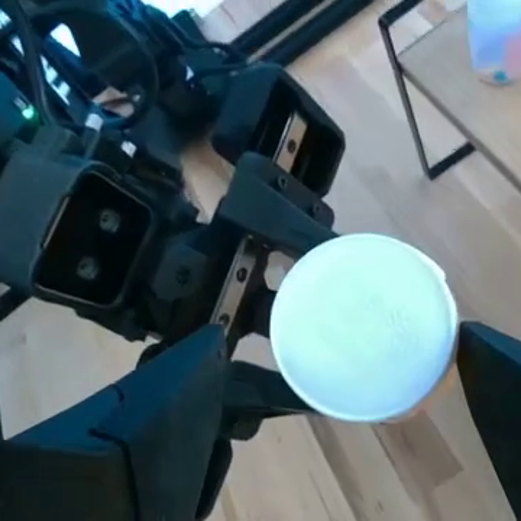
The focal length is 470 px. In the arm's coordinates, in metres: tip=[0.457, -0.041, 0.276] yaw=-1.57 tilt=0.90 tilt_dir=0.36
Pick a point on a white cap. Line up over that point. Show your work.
White cap: at (362, 326)
Spot straight below the gripper: (348, 343)
Gap right in the picture: about 0.003 m
Gap up in the picture: about 0.004 m
Picture right, in the arm's axes = (cos(yaw), sin(yaw)) = (cos(-1.57), sin(-1.57)) = (0.001, -1.000)
Picture up, in the arm's axes = (-sin(yaw), cos(yaw)) = (1.000, 0.001)
Move = gap right * picture right + gap up * picture up = 0.003 * (0.001, -1.000) + 0.004 * (1.000, 0.001) = (0.004, -0.003) m
Target = tip + move = (0.457, -0.041) + (0.004, -0.003) = (0.461, -0.044) m
Distance to move = sqrt(0.004^2 + (-0.003)^2) = 0.005 m
Lined up already (within 0.02 m)? 0.005 < 0.02, so yes
